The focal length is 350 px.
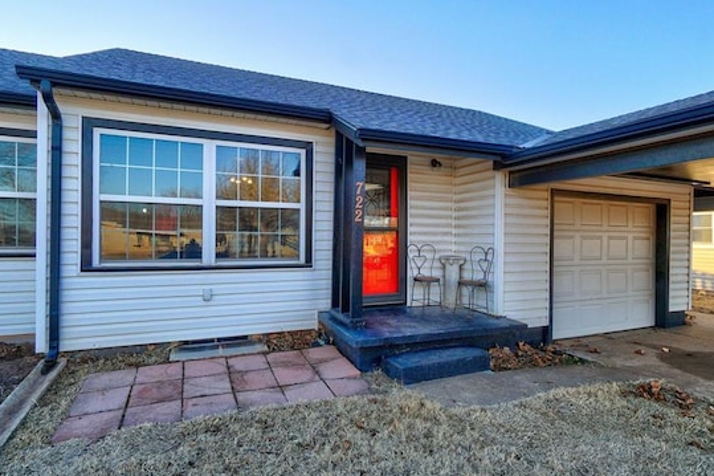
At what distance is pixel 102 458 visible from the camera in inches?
86.3

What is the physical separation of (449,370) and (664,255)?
525cm

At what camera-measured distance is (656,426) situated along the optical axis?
2.90m

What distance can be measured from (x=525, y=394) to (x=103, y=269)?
15.4ft

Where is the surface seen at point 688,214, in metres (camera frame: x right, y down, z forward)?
(5.98, -0.44, 6.60)

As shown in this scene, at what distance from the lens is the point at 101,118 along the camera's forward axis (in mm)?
3902

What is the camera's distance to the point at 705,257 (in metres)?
10.8

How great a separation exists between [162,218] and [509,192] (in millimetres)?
4598

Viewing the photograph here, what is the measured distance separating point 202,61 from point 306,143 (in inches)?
135

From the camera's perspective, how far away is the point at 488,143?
4694mm

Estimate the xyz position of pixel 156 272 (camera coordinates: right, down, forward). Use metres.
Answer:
(-2.42, 0.41, 4.16)

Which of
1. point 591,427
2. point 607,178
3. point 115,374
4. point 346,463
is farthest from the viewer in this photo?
point 607,178

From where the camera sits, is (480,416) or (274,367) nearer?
(480,416)

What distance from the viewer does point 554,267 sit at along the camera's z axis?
5516 mm

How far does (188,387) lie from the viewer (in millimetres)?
3308

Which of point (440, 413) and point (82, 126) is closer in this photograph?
point (440, 413)

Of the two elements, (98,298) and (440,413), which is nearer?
(440,413)

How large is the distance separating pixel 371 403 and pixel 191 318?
2565 millimetres

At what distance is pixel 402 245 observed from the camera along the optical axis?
539 centimetres

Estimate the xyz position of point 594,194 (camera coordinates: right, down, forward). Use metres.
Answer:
(3.72, -0.69, 5.68)

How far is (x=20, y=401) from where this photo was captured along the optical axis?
2.91 metres

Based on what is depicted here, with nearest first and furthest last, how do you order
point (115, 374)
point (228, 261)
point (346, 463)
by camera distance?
1. point (346, 463)
2. point (115, 374)
3. point (228, 261)

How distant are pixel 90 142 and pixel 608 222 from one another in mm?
7550
